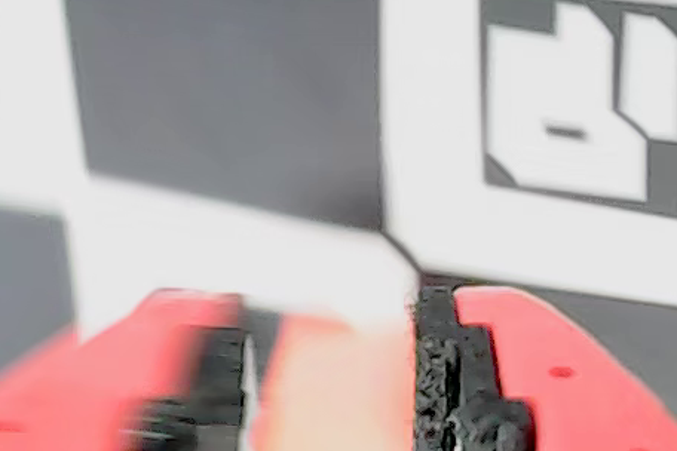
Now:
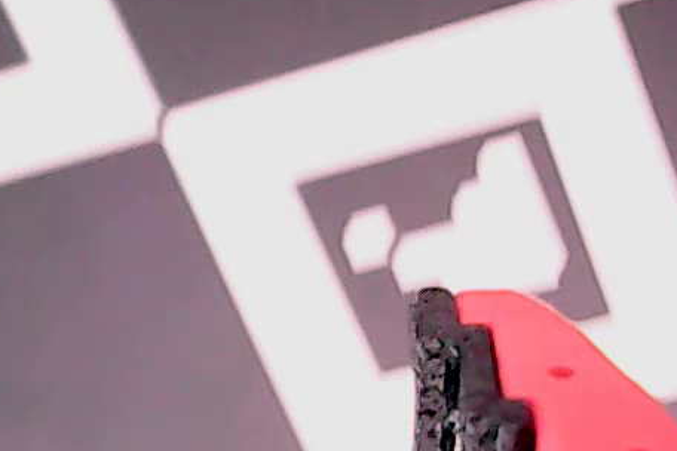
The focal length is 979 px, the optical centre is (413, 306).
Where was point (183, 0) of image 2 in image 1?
out of view
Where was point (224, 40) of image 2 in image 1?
out of view
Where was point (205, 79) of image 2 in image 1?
out of view
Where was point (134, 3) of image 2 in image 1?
out of view
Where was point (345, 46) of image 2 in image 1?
out of view
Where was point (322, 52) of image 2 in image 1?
out of view
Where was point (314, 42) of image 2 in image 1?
out of view
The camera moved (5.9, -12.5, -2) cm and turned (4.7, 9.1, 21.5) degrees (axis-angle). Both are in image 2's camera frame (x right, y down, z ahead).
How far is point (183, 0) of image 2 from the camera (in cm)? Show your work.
Match in image 1: out of view, so can't triangulate
Depth ~ 20.1 cm
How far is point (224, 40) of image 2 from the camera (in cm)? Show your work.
Match in image 1: out of view, so can't triangulate
Depth ~ 20.4 cm
